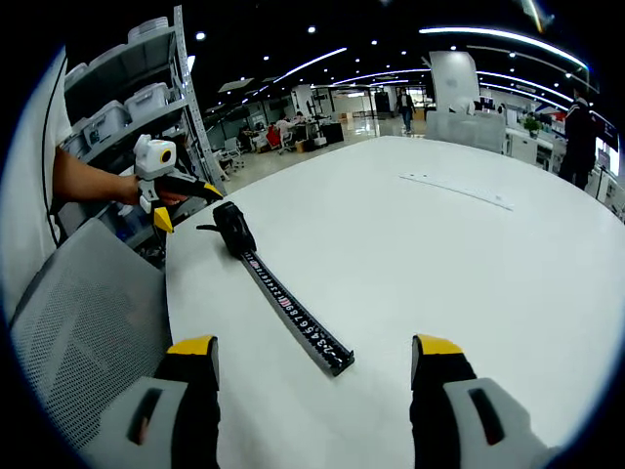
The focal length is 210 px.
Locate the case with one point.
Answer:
[232, 228]

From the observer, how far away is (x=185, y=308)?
10.22 inches

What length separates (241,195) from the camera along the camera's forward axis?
0.614m

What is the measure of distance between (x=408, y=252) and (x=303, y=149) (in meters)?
4.936

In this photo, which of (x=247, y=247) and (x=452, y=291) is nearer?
(x=452, y=291)

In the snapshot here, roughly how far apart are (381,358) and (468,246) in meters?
0.205

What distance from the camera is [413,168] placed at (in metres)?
0.521

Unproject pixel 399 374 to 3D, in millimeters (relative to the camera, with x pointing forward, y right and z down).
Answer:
(143, 73, 117)

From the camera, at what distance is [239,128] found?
213.82 inches

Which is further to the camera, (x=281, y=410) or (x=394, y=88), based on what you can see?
(x=394, y=88)

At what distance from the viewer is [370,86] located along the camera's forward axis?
205.26 inches

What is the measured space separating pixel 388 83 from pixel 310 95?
8.806 feet

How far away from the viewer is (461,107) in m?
3.484

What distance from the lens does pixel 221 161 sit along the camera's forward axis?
4506mm

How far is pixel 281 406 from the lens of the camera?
138 mm

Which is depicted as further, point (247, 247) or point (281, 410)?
point (247, 247)

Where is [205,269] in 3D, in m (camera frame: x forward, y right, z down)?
(0.332, -0.199, 0.050)

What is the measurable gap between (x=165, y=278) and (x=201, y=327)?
21.4 cm
